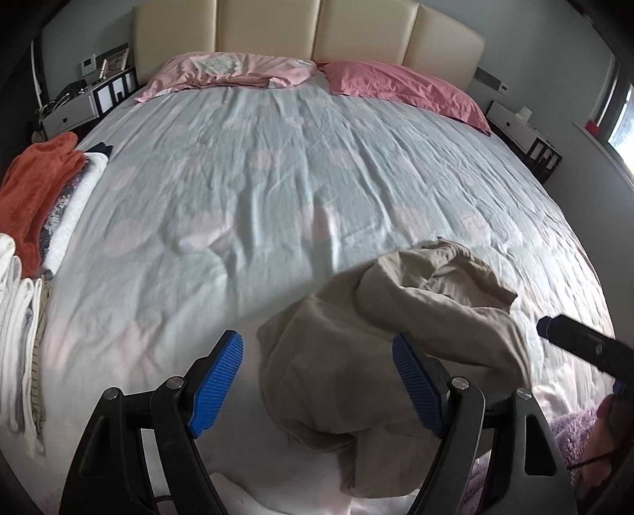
From this vantage point, how far off is the crumpled beige garment at (396, 325)?
(A) 40 cm
(B) 20 cm
(C) 10 cm
Answer: (B) 20 cm
camera to the bed at (277, 178) longer than camera to the point at (403, 281)?
(A) Yes
(B) No
Answer: (A) Yes
What's the z-distance of the point at (128, 315) from the camera?
(A) 22 cm
(B) 33 cm
(C) 49 cm
Answer: (A) 22 cm
